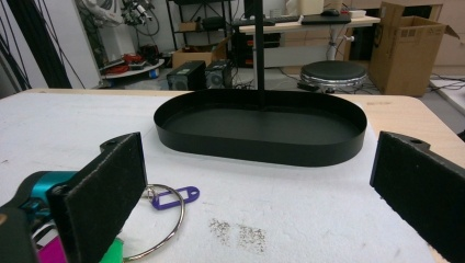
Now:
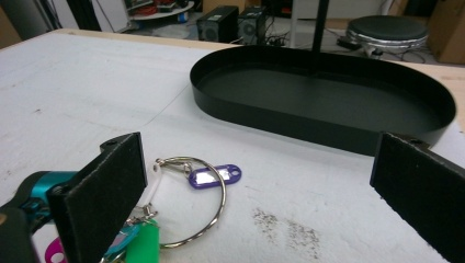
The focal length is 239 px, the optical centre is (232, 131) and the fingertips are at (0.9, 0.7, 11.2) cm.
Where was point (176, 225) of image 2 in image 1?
[139, 242]
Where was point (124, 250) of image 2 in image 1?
out of view
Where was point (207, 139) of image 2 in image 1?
[170, 169]
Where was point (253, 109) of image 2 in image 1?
[209, 138]
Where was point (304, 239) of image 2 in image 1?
[252, 238]
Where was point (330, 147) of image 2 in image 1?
[276, 163]
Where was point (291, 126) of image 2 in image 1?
[241, 149]
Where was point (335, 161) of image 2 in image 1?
[279, 174]
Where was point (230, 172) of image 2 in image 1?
[190, 192]
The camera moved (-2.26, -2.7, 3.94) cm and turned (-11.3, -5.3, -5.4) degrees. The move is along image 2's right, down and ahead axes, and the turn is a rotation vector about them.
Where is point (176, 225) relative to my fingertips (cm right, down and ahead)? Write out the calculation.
In image 1: (139, 242)
Lens distortion: small
With the camera's turn undone = (139, 242) rotated by (11.3, 5.3, 5.4) degrees = (162, 179)
Shift in y = 179 - 225 = -46 px
Pixels from centre = 179 - 131 = 48 px
Depth = (focal length · move down - pixels from centre · move ahead) / shift = (239 · (-2.7) - 48 · 3.94) / (-46) = (-645.3 - 189.12) / (-46) = -834.42 / (-46) = 18.1 cm
Right of the camera = (x - centre x) · depth / focal length = (176 - 232) · 18.1 / 239 = -4.2 cm
Down from the camera = (y - centre y) · depth / focal length = (225 - 131) · 18.1 / 239 = 7.1 cm
From the fingertips = (right, down, depth) - fingertips = (-4.2, 7.1, 18.1) - (0.9, 0.7, 11.2) = (-5.1, 6.4, 6.9) cm
Between the fingers? no
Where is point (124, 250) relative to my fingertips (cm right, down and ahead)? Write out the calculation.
In image 1: out of view, so can't triangulate
Depth by eye ≈ 15.3 cm
Right of the camera = (x - centre x) · depth / focal length = (124 - 232) · 15.3 / 239 = -6.9 cm
Down from the camera = (y - centre y) · depth / focal length = (250 - 131) · 15.3 / 239 = 7.6 cm
From the fingertips = (right, down, depth) - fingertips = (-6.9, 7.6, 15.3) - (0.9, 0.7, 11.2) = (-7.8, 6.9, 4.1) cm
Between the fingers? no
